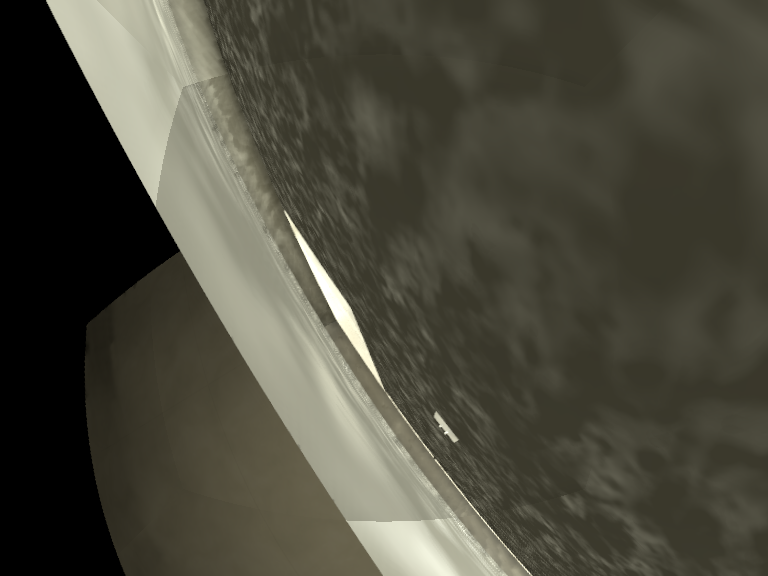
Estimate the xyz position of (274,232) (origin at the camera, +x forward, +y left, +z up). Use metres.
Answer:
(1.268, 0.495, 0.251)

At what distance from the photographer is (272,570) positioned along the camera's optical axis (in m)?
1.11

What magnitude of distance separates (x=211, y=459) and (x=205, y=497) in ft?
0.94

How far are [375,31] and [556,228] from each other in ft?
0.45

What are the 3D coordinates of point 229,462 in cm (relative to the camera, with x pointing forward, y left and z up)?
(152.8, 101.0, -114.0)

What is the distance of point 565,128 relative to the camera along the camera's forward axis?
0.08 meters

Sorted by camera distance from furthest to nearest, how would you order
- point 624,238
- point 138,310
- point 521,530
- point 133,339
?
1. point 138,310
2. point 133,339
3. point 521,530
4. point 624,238

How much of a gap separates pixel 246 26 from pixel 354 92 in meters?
0.33

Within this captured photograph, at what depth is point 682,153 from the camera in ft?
0.14

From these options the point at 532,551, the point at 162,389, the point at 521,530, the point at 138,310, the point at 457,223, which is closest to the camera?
the point at 457,223

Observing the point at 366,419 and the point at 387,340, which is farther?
the point at 387,340

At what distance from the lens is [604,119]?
0.06m

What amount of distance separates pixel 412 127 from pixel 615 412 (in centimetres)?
19.2

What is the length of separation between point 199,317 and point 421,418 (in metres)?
2.16

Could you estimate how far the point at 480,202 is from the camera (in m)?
0.14

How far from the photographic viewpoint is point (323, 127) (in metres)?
0.27

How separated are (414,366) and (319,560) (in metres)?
1.62

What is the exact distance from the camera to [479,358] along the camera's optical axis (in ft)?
0.79

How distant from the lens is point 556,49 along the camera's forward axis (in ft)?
0.19

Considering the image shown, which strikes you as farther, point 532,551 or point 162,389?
point 162,389

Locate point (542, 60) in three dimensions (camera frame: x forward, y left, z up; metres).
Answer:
(0.066, -0.051, 0.073)

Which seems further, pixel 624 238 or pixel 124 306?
pixel 124 306

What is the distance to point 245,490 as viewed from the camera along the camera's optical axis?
1.42 metres
